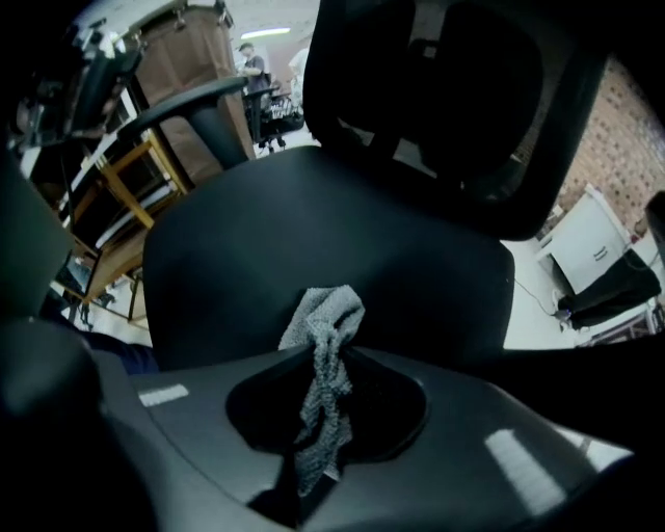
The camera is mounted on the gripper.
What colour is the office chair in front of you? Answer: The office chair is black.
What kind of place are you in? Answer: You are in an indoor room that looks like an office or workshop, with chairs and other furniture around.
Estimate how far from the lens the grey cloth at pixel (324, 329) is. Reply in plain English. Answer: Somewhere near 10.2 cm.
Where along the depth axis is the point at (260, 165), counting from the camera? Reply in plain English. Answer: The depth is 26.5 cm.
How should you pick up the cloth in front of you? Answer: Pinch a fold of the fabric firmly and lift it gently, since it is soft and flexible.
